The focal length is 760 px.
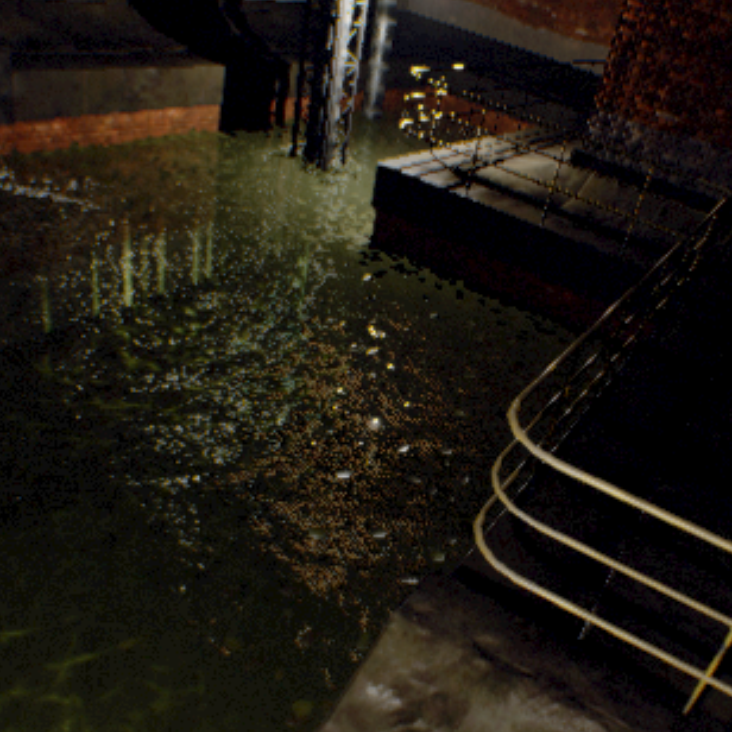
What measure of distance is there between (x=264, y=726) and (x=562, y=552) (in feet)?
18.9

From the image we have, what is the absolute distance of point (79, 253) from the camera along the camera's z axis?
567 inches

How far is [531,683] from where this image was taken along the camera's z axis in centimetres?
355

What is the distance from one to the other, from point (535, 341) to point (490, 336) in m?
0.77

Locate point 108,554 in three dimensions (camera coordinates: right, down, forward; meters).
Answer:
(-3.64, 2.79, 11.56)

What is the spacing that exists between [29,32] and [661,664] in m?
13.8

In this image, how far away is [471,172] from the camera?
1127 centimetres

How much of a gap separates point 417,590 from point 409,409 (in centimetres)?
938

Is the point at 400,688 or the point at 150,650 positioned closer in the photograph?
the point at 400,688

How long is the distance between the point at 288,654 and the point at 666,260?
7070 mm

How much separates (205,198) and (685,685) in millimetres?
14465

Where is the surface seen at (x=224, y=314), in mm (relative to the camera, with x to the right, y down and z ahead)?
(-2867, -990, 17121)

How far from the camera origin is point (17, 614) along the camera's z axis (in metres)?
10.5

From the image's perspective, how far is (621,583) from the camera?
4484mm

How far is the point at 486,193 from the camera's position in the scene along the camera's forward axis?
38.5 ft

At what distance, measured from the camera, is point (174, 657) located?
1012cm

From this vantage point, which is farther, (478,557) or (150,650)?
(150,650)

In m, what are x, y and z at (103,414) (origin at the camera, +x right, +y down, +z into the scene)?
(-4.35, 0.92, 13.90)

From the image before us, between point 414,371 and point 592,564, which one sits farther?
point 414,371

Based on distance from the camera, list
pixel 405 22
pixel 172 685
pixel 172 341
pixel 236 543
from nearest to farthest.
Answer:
pixel 172 685, pixel 236 543, pixel 172 341, pixel 405 22

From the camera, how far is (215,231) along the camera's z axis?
17068 millimetres

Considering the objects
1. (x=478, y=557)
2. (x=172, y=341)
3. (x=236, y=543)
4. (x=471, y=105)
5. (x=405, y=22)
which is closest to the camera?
(x=478, y=557)

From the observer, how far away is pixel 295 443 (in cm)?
1361
